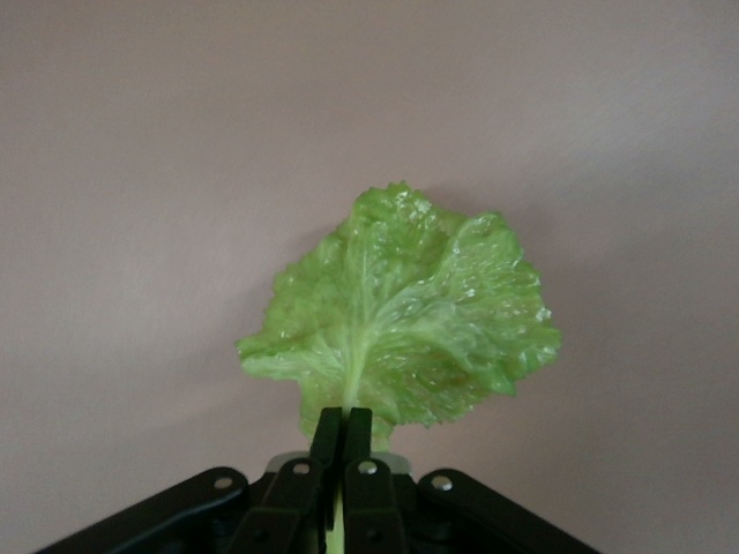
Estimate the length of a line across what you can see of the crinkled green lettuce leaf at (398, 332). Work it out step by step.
True span ≈ 11.4 cm
Edges: (300, 425), (509, 228)
Apparent span = √((509 − 300)² + (425 − 228)²) = 287 px
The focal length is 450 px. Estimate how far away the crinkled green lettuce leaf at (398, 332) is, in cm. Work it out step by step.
Distance = focal length × true span ÷ apparent span = 450 × 11.4 ÷ 287 = 17.9 cm
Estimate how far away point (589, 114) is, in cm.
26.7
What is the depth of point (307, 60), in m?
0.264
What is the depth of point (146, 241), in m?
0.272
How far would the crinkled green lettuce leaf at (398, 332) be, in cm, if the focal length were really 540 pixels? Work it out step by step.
Distance = focal length × true span ÷ apparent span = 540 × 11.4 ÷ 287 = 21.4 cm
